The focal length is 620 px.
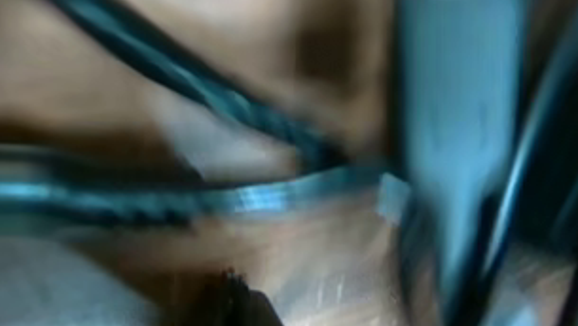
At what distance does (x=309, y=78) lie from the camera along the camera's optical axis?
0.079m

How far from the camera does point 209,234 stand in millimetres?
87

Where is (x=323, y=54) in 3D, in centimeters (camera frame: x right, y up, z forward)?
(0.4, 1.4, 7.8)

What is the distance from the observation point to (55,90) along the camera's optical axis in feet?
0.204

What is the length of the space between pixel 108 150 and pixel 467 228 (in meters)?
0.070

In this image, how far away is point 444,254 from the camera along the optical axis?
11.7 cm

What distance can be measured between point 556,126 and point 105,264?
0.075 m

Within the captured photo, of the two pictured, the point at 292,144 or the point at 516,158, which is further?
the point at 516,158

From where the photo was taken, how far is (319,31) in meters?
0.075

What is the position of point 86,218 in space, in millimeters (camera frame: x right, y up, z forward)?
(-25, -7, 74)

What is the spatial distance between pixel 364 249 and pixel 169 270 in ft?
0.115

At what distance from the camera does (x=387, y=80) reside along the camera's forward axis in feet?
0.282

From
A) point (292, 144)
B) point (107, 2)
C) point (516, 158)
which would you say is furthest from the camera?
point (516, 158)

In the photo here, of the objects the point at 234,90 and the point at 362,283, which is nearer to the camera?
the point at 234,90

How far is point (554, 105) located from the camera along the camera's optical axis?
0.345 ft

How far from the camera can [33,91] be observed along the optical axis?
6.1cm

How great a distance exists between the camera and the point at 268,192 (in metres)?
0.087

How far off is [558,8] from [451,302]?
2.42 inches

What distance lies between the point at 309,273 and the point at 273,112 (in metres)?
0.035

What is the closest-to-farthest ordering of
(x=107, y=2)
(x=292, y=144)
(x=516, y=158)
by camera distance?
(x=107, y=2), (x=292, y=144), (x=516, y=158)

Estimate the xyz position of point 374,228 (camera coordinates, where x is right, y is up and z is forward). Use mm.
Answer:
(14, -10, 104)

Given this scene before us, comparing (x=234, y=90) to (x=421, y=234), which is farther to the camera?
(x=421, y=234)
